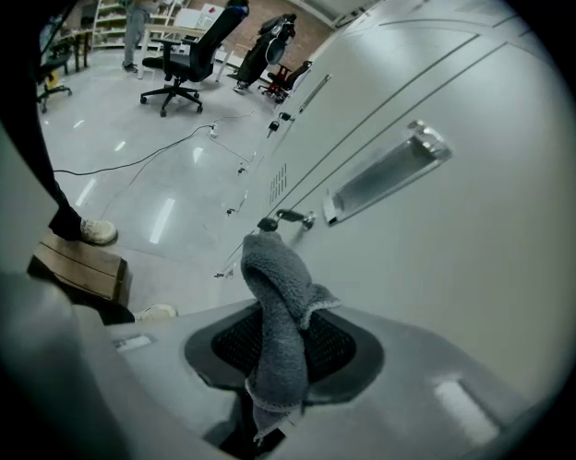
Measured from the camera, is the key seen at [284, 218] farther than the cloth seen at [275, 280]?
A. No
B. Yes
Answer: B
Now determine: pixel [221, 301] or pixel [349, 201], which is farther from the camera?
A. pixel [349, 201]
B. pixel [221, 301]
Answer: B
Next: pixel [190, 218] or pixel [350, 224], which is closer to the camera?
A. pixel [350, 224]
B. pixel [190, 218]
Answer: A
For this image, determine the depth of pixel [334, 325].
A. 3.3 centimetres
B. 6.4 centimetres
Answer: B
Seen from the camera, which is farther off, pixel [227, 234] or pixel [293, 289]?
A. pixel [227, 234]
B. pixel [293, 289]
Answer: A
